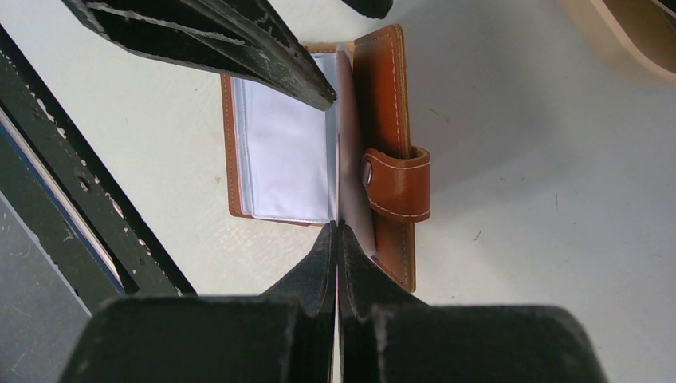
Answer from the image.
Guess how far the surface at <430, 89> is from the lens.
Answer:
Roughly 17.3 cm
Are the camera and the surface at <120, 240> separated by more than 10 cm?
Answer:
Yes
Based on this photo, what's the distance between the surface at <257, 35> and the surface at <211, 158>?
Answer:
Roughly 14.8 cm
Less than 5 cm between the lens and the surface at <257, 35>?
Answer:
No
Which is farther from the spot the photo was taken from, the surface at <568, 175> or the surface at <211, 158>?
Answer:
The surface at <211, 158>
